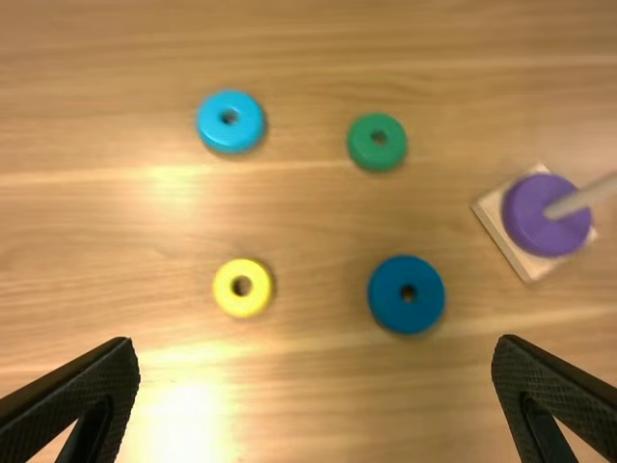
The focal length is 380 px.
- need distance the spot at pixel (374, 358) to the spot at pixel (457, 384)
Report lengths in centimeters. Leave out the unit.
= 7.4
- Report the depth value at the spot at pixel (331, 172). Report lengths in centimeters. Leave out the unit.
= 36.0
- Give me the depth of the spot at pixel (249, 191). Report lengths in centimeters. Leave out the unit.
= 34.8
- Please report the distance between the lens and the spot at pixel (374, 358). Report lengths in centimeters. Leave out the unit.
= 31.8
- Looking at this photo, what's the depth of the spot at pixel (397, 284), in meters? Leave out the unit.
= 0.317
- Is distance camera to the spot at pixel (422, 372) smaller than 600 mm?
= Yes
